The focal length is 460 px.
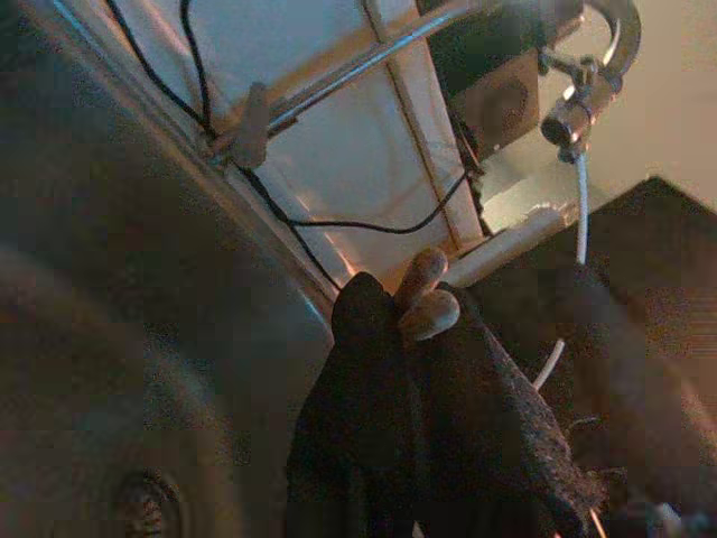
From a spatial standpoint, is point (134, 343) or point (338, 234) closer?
point (134, 343)

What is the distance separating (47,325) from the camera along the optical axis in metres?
0.34

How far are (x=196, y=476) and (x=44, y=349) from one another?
177 mm

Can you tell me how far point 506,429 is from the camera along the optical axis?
6.1 cm

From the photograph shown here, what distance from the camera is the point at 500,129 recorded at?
60.4 centimetres

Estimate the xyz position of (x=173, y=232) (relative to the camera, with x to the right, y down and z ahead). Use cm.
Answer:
(-15.3, -3.1, 36.6)

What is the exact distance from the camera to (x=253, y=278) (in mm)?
427

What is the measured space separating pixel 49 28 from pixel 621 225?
53.9 cm

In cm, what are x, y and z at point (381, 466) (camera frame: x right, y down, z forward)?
(0.2, 2.5, 5.8)

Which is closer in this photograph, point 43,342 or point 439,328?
point 439,328

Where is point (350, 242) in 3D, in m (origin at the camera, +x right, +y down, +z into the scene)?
(-0.016, -0.036, 0.593)

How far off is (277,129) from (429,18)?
0.15m

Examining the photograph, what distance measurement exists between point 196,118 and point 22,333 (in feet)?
0.68

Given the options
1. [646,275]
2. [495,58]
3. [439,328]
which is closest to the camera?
[439,328]

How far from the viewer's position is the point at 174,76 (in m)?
0.36

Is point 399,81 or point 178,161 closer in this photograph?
point 178,161

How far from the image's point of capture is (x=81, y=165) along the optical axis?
11.93 inches

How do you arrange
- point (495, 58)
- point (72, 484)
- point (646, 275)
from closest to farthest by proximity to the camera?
point (72, 484) < point (646, 275) < point (495, 58)

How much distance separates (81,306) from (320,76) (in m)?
0.28

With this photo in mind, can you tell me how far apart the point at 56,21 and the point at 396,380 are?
296 millimetres

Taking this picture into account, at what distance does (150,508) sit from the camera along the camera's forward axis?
0.37 metres

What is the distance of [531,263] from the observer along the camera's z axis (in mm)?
528

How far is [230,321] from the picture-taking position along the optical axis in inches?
17.34
